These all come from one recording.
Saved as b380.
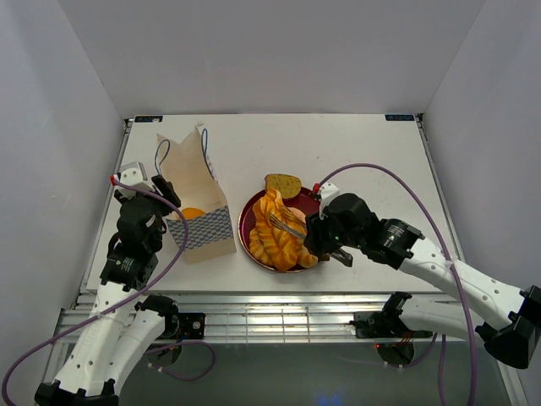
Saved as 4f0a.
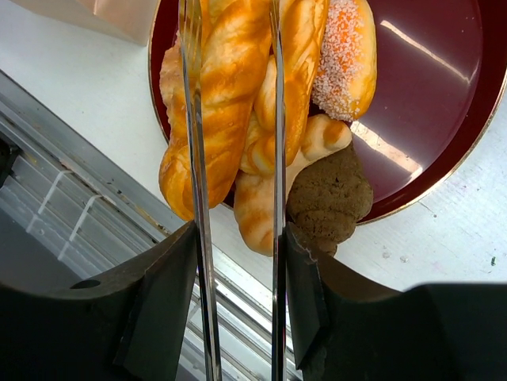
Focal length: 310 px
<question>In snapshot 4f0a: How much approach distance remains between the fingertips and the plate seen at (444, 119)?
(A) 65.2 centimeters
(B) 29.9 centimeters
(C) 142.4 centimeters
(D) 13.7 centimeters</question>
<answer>D</answer>
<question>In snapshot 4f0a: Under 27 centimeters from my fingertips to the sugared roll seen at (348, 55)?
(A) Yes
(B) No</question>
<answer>A</answer>
